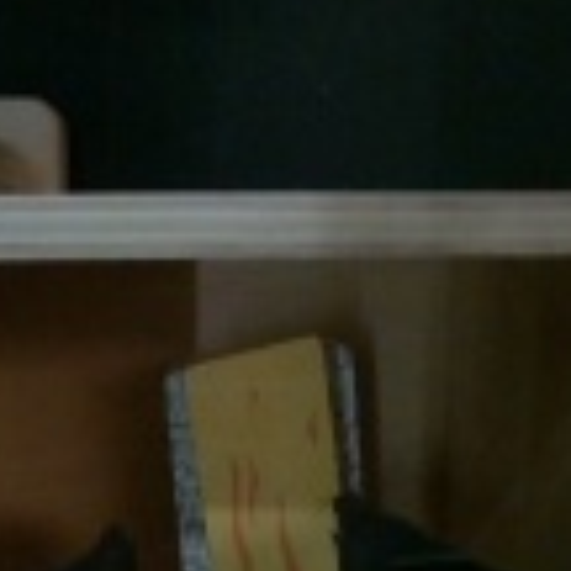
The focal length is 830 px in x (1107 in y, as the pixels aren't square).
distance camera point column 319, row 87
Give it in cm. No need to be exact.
About 19 cm.

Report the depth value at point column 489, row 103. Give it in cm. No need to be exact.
About 19 cm.

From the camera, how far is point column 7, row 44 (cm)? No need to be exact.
About 19 cm.

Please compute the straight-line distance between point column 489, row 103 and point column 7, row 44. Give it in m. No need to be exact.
About 0.11 m.

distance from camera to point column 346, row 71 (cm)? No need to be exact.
About 19 cm.

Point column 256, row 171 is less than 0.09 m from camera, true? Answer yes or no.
No.

